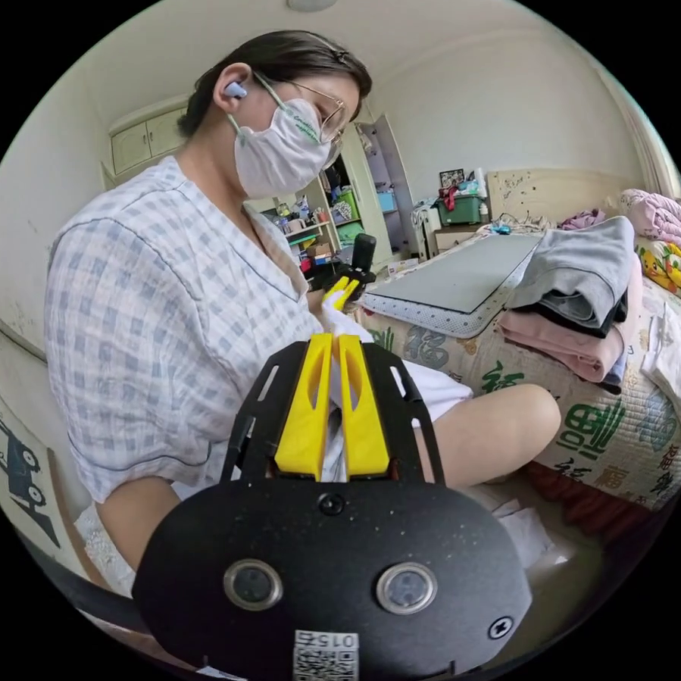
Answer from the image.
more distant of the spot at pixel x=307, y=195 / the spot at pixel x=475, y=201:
the spot at pixel x=307, y=195
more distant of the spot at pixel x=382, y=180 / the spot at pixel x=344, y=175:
the spot at pixel x=382, y=180
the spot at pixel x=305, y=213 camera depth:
3.57 m
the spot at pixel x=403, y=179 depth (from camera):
3.60 m
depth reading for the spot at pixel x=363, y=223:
3.78 m
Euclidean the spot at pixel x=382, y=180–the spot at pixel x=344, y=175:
1.07 m
